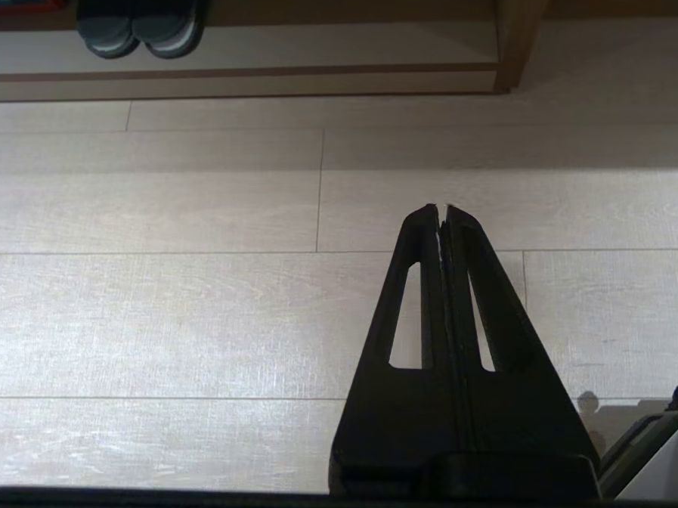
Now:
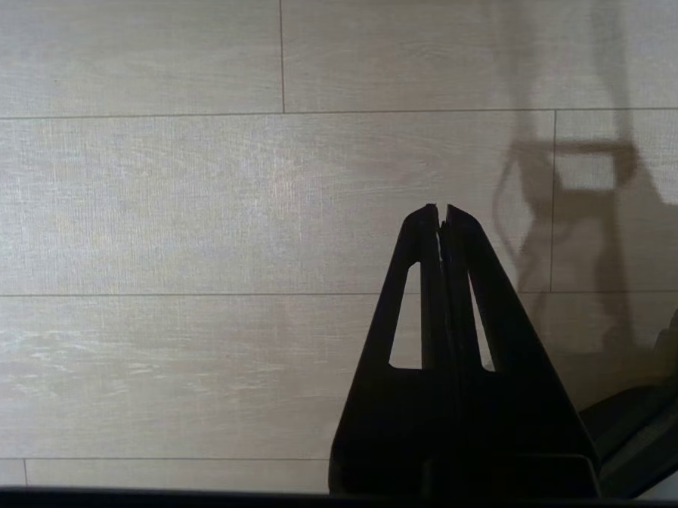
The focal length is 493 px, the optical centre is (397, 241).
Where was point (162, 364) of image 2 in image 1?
[186, 465]
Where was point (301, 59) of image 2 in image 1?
[332, 215]
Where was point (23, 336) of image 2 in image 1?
[67, 436]
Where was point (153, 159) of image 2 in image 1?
[211, 284]
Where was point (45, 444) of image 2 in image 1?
out of view
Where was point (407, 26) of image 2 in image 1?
[409, 193]
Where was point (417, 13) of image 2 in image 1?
[417, 185]
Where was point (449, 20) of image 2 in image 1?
[440, 190]
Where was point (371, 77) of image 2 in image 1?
[383, 227]
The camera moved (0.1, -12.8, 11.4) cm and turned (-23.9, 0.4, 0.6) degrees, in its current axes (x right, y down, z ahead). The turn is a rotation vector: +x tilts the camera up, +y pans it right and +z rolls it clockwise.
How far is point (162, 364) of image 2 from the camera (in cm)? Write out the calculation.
Match in image 1: (186, 465)
Lens distortion: small
With the camera's turn undone = (186, 465) rotated by (23.9, -0.4, -0.6) degrees = (202, 248)
Disparity in y = 248 - 364 = -116 px
Pixels from centre = 248 - 241 = 7 px
Depth = (focal length · move down - pixels from centre · move ahead) / disparity = (493 · (-12.8) - 7 · 11.4) / (-116) = (-6310.4 - 79.8) / (-116) = -6390.2 / (-116) = 55.1 cm
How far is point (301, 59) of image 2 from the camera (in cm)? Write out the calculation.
Match in image 1: (332, 215)
Lens distortion: small
With the camera's turn undone = (332, 215) rotated by (23.9, -0.4, -0.6) degrees = (319, -9)
Disparity in y = -9 - 59 = -68 px
Pixels from centre = -9 - 241 = -250 px
Depth = (focal length · move down - pixels from centre · move ahead) / disparity = (493 · (-12.8) - (-250) · 11.4) / (-68) = (-6310.4 - (-2850)) / (-68) = -3460.4 / (-68) = 50.9 cm
